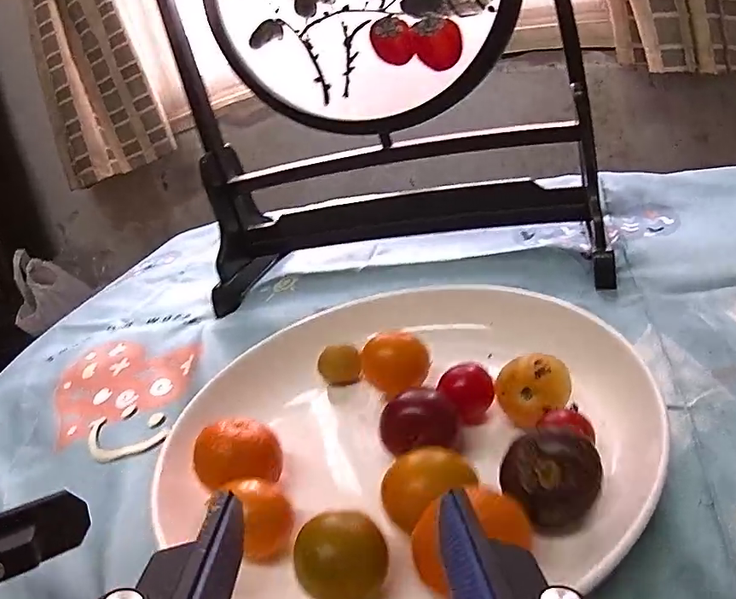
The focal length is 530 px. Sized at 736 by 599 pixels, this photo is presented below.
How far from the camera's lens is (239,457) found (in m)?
0.24

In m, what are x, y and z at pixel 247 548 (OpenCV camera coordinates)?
(-0.052, 0.107, 0.205)

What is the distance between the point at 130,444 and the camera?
12.98 inches

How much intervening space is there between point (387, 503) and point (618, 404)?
0.417 ft

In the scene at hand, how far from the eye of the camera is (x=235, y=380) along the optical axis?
1.053ft

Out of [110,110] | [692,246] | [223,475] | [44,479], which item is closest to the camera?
[223,475]

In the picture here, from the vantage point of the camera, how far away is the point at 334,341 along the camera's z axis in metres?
0.35

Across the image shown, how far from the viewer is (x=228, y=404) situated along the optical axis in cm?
31.0

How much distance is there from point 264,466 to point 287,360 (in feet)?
0.36

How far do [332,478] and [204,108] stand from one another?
1.246 feet

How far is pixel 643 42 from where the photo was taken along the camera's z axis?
0.68 m

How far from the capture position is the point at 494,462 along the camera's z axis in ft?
0.79

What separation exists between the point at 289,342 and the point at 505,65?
2.736ft

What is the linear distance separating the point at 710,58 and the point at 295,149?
872 mm

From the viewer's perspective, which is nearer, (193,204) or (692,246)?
(692,246)

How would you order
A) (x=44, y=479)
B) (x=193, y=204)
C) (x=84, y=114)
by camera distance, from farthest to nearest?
(x=193, y=204)
(x=84, y=114)
(x=44, y=479)

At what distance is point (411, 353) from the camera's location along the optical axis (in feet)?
0.95

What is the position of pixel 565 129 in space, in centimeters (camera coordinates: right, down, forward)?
(16.0, -14.2, 39.2)

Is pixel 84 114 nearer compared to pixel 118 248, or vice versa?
pixel 84 114

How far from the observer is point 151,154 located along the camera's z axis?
3.780 feet

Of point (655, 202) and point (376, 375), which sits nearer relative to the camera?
point (376, 375)

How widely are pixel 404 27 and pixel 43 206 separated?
4.995 ft

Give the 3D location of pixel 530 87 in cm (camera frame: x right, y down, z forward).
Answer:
(31.6, -42.2, 94.0)
